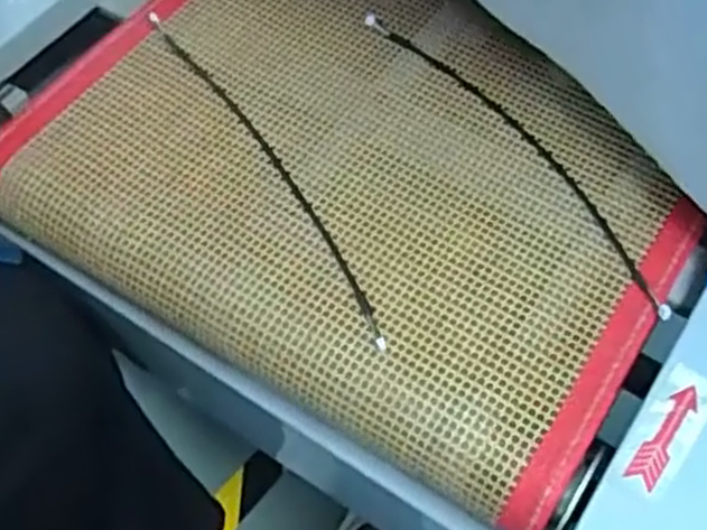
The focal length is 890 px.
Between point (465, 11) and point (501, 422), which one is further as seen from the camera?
point (465, 11)

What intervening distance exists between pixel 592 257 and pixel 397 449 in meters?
0.150

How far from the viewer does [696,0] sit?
39.2 cm

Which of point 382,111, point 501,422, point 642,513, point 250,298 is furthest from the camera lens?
point 382,111

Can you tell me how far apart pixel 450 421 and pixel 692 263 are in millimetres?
166

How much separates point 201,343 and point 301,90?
0.174m

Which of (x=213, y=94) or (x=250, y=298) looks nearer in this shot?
(x=250, y=298)

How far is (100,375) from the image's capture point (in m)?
0.603

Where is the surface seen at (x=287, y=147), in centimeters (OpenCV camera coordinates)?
(-4.0, -7.2, 54.7)

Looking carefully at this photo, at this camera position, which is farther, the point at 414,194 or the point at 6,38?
the point at 6,38

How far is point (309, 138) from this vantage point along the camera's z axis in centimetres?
55.2

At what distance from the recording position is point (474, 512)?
442mm

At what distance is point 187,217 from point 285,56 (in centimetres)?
13.2

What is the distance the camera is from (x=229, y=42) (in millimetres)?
595

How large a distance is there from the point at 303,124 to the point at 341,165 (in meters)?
0.040

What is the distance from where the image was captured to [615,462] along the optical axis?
0.415m

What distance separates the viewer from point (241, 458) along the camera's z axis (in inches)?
40.28

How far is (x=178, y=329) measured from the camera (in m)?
0.516

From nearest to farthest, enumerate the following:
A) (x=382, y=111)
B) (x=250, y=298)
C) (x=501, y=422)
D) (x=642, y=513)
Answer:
(x=642, y=513) < (x=501, y=422) < (x=250, y=298) < (x=382, y=111)

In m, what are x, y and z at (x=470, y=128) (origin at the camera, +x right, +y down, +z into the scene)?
(0.072, -0.084, 0.539)

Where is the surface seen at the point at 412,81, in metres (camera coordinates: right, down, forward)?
(0.038, -0.118, 0.561)

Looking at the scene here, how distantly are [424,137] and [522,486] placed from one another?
22.1cm

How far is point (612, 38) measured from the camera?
1.513 ft
